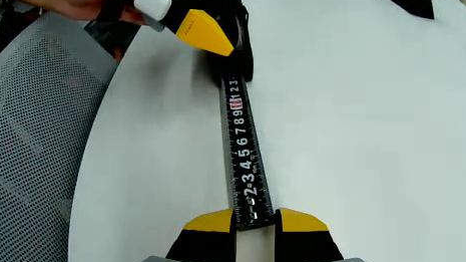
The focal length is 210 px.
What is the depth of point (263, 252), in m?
0.11
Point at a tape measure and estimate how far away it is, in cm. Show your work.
Position in the image: (246, 170)
Opposite edges: (225, 154), (258, 147)
Apparent span = √((258 − 225)² + (154 − 147)²) = 34 px
Real span ≈ 2.3 cm
Distance = focal length × real span / apparent span = 210 × 2.3 / 34 = 14.2 cm
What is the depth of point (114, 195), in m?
0.14
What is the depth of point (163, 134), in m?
0.18
